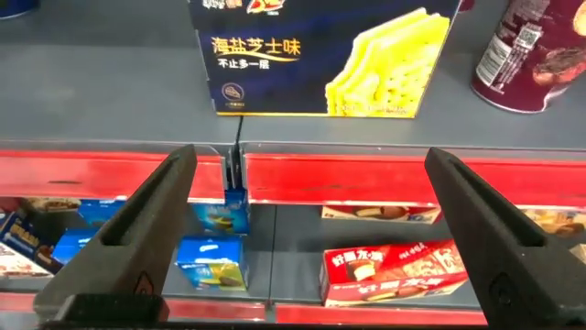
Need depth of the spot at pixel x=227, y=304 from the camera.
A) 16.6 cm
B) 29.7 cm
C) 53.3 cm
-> C)
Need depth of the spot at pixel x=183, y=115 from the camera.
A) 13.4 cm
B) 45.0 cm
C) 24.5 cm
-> C)
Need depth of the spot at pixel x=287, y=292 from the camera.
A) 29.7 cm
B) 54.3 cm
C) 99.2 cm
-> B)
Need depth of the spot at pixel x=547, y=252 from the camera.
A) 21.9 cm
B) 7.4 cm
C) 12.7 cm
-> B)
